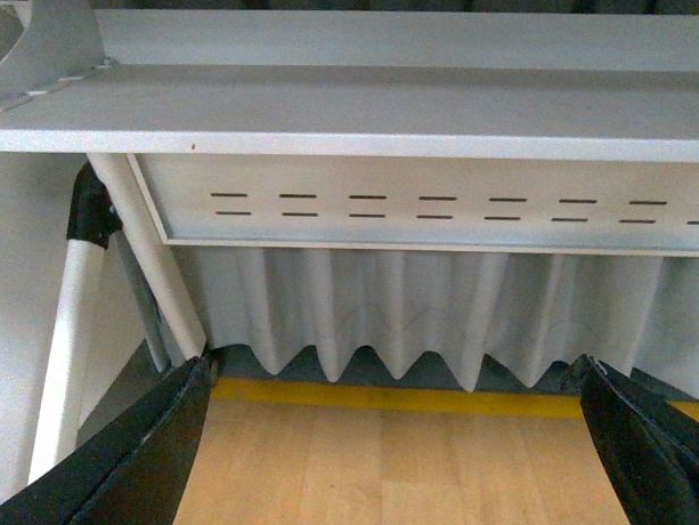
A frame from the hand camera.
Input: Nearer to camera: the spot at pixel (x=226, y=376), or the spot at pixel (x=365, y=216)?
Output: the spot at pixel (x=365, y=216)
Input: Less than 100 centimeters between the lens and the spot at pixel (x=175, y=311)? Answer yes or no.
Output: yes
Input: how far away is the spot at pixel (x=544, y=272) from the camera in this shot
Roughly is fine.
Output: 67 centimeters
Input: Find out if the spot at pixel (x=669, y=318) is farther than 38 centimeters from the camera
Answer yes or no.
Output: yes
